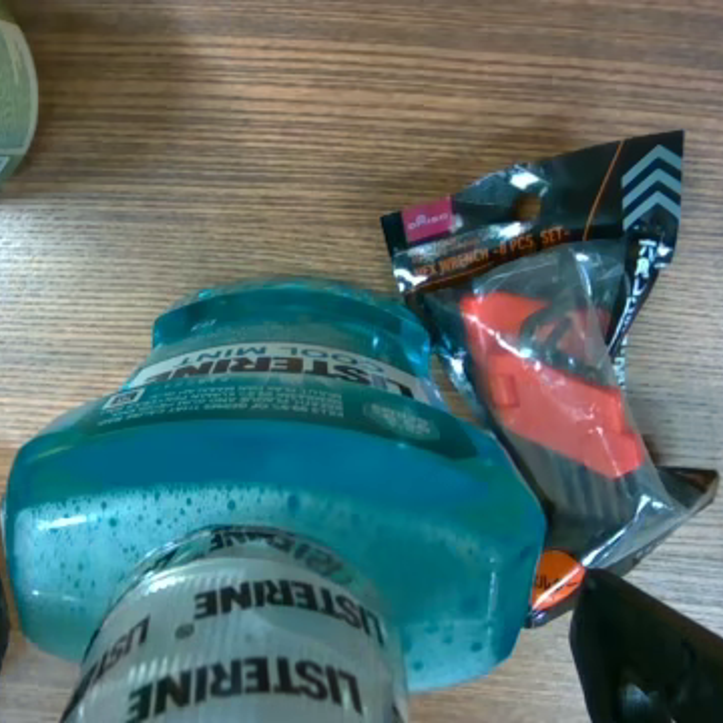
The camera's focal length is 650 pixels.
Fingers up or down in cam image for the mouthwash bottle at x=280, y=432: Up.
